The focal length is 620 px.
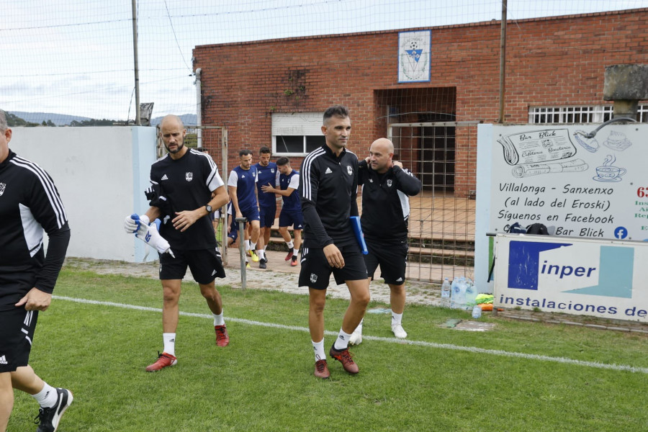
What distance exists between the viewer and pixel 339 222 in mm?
4949

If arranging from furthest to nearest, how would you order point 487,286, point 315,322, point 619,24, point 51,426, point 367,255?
point 619,24
point 487,286
point 367,255
point 315,322
point 51,426

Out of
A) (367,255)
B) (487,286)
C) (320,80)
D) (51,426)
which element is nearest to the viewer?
(51,426)

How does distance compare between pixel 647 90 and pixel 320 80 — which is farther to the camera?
pixel 320 80

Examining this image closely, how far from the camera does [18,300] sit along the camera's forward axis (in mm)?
3395

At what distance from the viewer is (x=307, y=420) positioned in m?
4.14

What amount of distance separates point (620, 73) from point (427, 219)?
615 centimetres

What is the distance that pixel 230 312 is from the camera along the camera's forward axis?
23.9 ft

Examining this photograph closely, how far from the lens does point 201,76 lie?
18.6 m

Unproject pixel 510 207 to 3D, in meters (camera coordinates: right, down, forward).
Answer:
(2.41, -0.12, 8.02)

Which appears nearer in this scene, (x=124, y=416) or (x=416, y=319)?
(x=124, y=416)

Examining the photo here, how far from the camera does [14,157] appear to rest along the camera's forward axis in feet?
11.4

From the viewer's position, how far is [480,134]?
8211mm

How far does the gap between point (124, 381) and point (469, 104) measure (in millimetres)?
12727

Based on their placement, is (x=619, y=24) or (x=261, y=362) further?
(x=619, y=24)

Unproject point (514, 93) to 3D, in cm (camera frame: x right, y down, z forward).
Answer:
(468, -300, 1521)

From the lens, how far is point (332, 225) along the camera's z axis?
4941mm

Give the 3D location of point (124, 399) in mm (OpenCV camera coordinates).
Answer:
(-1459, 1344, 4520)

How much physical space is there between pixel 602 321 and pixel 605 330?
300mm

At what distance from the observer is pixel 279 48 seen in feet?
57.6

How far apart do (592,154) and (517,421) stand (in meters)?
4.47

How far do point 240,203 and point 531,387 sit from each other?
706 centimetres

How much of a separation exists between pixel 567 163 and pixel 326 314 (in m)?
3.51
